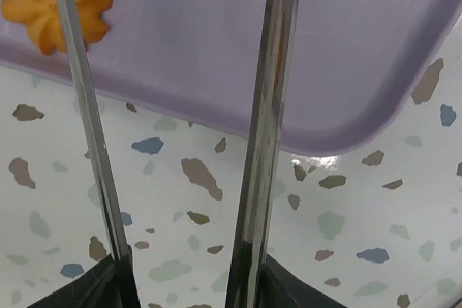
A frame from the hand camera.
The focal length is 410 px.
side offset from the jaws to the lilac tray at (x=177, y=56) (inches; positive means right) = -0.2
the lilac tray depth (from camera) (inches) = 7.1
